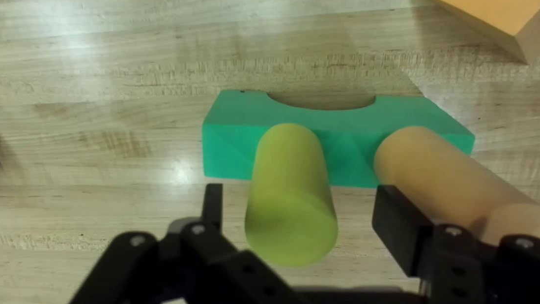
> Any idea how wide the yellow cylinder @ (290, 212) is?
1.4 in.
